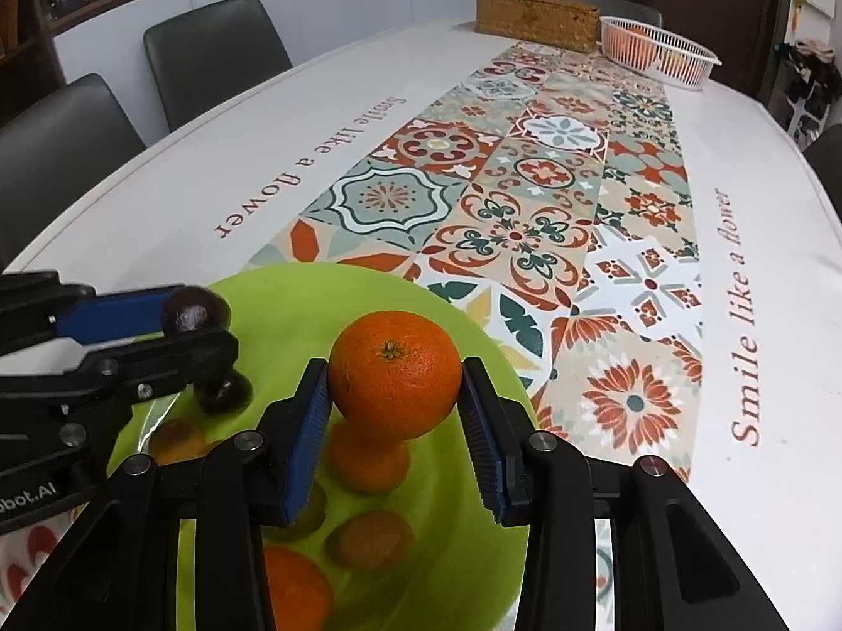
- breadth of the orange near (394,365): 3.8 cm
